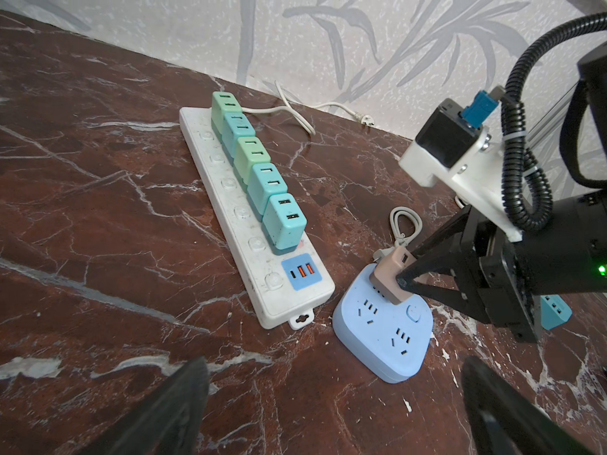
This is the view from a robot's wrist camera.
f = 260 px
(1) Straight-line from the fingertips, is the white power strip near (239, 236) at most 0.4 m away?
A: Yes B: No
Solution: A
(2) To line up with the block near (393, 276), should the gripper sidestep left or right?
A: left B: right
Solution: B
